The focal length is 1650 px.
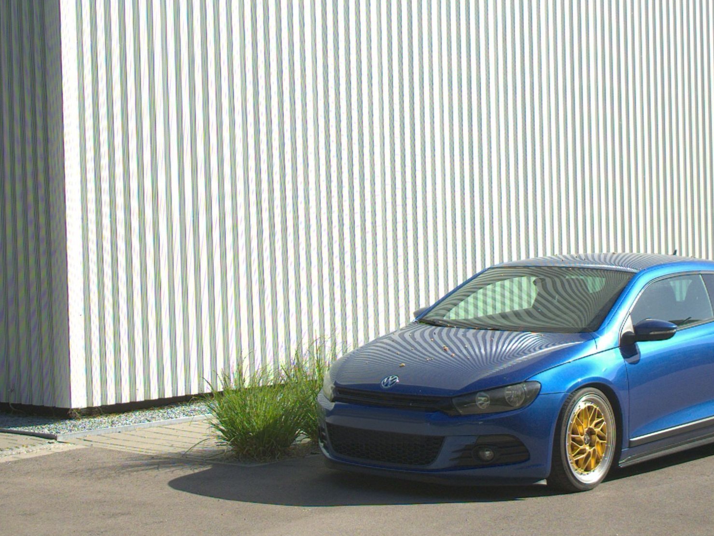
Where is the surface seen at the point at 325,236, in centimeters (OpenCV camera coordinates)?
(-28, -29, 1501)

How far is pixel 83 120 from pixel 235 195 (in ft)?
5.63

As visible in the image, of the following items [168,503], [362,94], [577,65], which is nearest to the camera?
[168,503]

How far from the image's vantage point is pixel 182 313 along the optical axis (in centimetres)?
1379

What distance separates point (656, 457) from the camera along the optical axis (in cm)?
1031

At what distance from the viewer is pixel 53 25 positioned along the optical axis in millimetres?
13049

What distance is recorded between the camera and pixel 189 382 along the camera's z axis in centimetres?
1379

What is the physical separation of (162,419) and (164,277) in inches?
47.2

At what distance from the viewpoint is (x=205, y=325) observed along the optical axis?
1394 cm

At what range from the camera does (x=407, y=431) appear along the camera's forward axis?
969 cm

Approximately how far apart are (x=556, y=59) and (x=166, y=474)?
8.27 m

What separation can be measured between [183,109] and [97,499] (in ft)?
15.4

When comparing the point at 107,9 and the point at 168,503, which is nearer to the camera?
the point at 168,503

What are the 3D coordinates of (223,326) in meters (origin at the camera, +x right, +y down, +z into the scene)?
(-1.14, 0.50, 14.12)

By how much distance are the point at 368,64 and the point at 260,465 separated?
544cm

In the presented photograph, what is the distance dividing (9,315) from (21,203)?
3.09 feet

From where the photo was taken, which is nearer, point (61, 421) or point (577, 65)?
point (61, 421)

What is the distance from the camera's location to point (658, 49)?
18974mm

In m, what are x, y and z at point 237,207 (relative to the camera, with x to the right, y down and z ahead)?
(-1.03, -0.52, 14.21)

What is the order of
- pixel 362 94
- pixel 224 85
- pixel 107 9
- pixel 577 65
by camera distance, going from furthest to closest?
pixel 577 65 > pixel 362 94 > pixel 224 85 > pixel 107 9

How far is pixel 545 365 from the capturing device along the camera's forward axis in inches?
383

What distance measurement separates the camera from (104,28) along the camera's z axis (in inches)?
519
